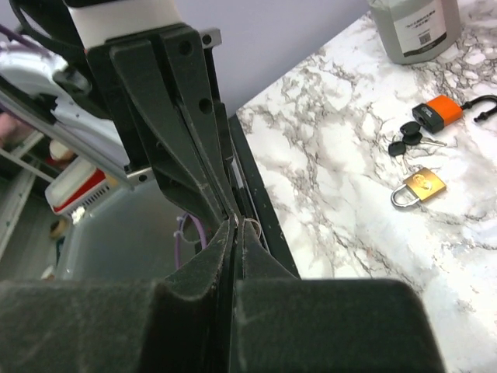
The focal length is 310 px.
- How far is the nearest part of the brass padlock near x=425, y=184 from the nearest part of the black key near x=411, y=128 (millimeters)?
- ~58 millimeters.
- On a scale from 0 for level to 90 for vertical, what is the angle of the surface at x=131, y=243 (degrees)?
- ~1 degree.
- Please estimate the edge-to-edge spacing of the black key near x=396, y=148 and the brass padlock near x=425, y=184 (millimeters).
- ~45 millimeters.
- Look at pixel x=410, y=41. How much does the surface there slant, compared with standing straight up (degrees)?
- ~3 degrees.
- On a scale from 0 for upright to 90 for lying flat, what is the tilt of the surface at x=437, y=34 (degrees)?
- ~2 degrees.
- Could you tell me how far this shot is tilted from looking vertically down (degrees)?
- ~50 degrees.
